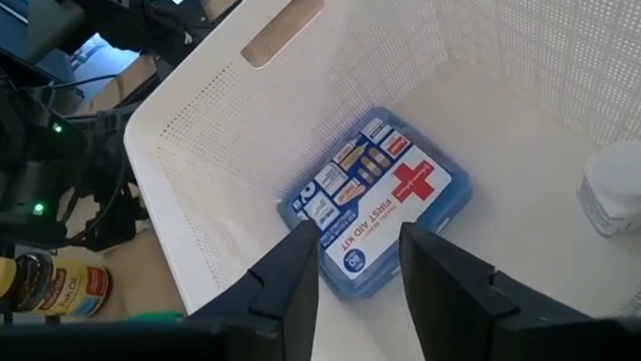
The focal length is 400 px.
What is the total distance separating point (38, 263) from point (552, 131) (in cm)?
60.4

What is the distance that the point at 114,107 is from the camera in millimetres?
744

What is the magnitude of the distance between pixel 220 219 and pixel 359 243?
126mm

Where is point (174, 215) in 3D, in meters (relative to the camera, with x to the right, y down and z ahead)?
(-0.089, 0.021, 0.242)

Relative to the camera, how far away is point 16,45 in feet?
8.10

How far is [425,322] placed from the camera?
0.09m

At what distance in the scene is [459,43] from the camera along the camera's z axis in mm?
395

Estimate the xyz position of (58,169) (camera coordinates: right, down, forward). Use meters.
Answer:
(-0.261, -0.011, 0.396)

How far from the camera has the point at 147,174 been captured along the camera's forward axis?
0.849ft

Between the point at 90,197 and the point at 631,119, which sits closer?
the point at 631,119

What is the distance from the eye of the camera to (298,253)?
8.5 cm

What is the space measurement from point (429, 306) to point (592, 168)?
251 mm

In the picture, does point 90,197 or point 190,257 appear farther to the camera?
point 90,197

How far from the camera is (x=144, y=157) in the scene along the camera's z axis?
276 mm

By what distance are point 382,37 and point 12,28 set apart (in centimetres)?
311.6

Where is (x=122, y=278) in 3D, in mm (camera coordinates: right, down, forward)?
(-280, 139, 564)

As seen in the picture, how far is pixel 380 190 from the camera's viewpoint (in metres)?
0.37

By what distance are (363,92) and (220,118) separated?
0.15 meters

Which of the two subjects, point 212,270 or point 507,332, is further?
point 212,270

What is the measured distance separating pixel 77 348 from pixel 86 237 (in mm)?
476

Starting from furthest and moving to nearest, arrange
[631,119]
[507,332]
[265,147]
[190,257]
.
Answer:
[265,147] → [631,119] → [190,257] → [507,332]

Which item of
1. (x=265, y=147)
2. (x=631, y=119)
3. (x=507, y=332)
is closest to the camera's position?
(x=507, y=332)

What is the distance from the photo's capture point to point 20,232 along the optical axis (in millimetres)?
356
